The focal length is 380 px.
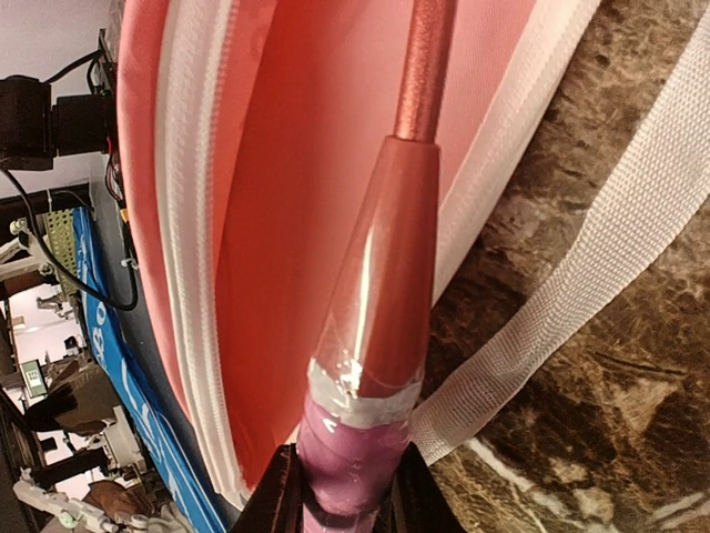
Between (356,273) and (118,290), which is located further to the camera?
(118,290)

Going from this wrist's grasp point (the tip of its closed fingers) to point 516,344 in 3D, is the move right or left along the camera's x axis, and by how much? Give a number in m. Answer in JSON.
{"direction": "right", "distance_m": 0.042}

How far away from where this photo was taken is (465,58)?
7.7 centimetres

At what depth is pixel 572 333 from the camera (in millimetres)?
75

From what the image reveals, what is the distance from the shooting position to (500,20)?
68 mm

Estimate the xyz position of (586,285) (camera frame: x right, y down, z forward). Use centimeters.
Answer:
(5.2, 0.4, 7.1)

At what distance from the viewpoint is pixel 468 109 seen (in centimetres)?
8.0

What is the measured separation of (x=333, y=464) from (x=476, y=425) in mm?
47

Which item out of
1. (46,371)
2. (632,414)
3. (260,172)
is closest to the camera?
(632,414)

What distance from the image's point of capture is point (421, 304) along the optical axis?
2.61 inches

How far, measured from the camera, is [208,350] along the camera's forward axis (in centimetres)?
10.0

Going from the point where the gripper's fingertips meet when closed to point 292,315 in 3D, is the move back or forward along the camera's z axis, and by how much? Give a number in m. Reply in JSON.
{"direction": "forward", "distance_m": 0.037}

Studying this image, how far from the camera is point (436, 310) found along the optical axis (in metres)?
0.102

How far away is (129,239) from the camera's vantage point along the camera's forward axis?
0.343 meters

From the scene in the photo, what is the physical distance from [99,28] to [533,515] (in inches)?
25.86

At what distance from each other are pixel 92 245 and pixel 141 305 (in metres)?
0.275

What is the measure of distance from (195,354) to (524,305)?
87 mm

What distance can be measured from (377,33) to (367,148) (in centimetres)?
3.3

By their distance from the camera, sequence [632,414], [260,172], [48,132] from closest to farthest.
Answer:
[632,414]
[260,172]
[48,132]

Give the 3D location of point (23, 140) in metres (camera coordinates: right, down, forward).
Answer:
(-0.288, -0.114, 0.244)

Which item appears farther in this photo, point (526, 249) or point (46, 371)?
point (46, 371)

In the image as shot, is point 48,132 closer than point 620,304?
No

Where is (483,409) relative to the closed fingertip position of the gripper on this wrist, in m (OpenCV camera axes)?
(0.038, -0.012, 0.003)

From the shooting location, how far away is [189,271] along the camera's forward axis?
91 mm

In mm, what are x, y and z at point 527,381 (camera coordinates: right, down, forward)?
(46, 29, 85)

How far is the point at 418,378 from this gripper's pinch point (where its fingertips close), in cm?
4.0

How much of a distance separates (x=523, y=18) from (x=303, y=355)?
122 mm
